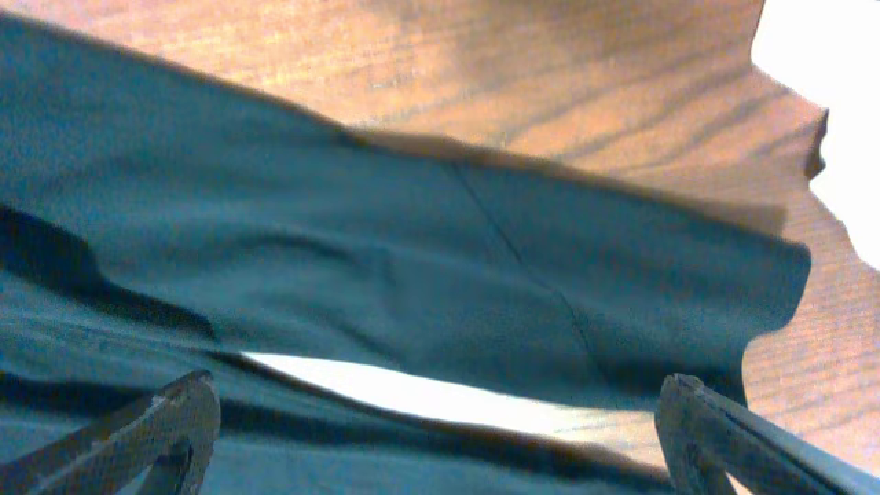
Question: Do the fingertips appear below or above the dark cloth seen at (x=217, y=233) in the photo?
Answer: below

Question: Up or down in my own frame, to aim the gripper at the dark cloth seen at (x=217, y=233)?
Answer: down

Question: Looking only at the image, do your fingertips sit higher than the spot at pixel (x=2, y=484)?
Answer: yes

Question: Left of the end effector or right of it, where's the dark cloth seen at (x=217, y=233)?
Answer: left

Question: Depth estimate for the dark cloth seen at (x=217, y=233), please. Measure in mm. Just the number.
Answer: 260

